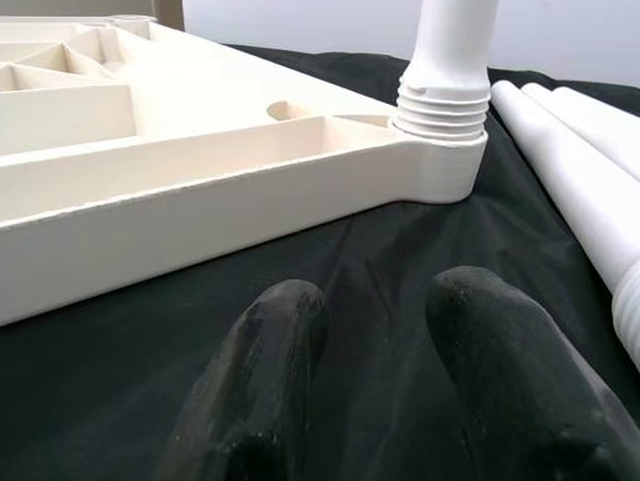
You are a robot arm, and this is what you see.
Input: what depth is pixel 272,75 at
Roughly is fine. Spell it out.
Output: twenty-nine centimetres
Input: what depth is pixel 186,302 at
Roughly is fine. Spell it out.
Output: sixteen centimetres
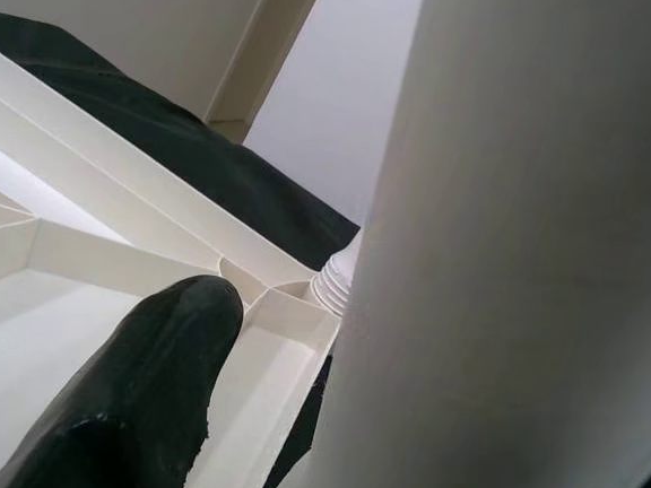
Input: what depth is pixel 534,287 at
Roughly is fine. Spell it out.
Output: five centimetres
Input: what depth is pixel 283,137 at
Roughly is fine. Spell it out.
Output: fifty-six centimetres
